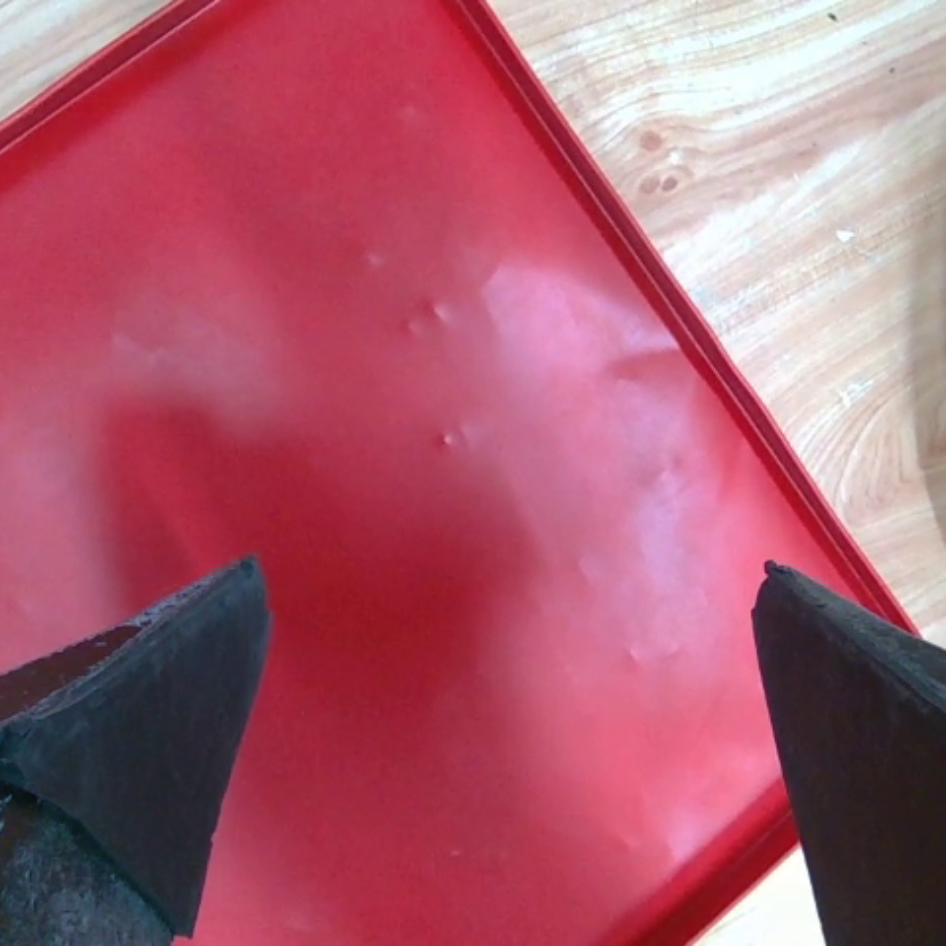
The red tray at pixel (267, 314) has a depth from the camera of 191 millimetres.
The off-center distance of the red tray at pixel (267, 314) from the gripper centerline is 55 millimetres left.
